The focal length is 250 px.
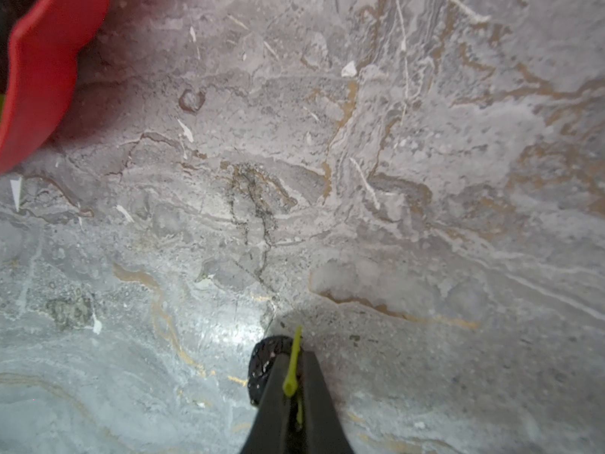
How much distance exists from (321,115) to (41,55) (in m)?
0.103

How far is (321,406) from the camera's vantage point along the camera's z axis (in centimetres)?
6.9

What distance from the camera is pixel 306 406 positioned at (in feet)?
0.227

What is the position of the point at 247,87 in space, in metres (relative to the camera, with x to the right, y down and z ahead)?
(-0.025, -0.059, 0.113)

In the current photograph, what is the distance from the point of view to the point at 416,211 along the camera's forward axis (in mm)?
103

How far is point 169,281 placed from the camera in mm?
130

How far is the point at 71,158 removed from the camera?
0.452ft

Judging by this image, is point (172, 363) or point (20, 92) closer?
point (20, 92)

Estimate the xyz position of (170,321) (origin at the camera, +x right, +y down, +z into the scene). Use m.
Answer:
(-0.069, 0.046, 0.132)

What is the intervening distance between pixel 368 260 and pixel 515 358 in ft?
0.207

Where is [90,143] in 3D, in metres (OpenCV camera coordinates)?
(-0.116, -0.043, 0.134)

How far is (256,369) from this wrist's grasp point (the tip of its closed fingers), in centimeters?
2.2

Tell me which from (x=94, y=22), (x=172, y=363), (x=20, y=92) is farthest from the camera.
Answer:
(x=172, y=363)

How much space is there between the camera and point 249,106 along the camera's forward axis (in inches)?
4.48

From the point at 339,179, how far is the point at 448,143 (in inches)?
1.69

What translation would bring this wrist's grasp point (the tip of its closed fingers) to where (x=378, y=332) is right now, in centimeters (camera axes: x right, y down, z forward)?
(3.6, -0.7, 1.4)

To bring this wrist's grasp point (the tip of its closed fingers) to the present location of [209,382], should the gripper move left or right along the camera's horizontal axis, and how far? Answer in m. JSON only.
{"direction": "left", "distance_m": 0.043}

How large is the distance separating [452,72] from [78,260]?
0.204 metres

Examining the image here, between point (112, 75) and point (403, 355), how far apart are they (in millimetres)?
189

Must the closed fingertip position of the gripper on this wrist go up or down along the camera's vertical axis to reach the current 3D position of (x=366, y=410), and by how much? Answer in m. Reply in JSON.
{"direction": "down", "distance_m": 0.026}

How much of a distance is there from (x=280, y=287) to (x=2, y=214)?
0.612ft

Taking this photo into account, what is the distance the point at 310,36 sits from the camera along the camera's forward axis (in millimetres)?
106

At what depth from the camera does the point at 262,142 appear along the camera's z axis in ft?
0.374

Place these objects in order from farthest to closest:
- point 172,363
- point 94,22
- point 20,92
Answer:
point 172,363 → point 94,22 → point 20,92

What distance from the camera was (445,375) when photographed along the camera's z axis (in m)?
0.105

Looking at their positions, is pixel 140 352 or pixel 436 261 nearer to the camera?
pixel 436 261
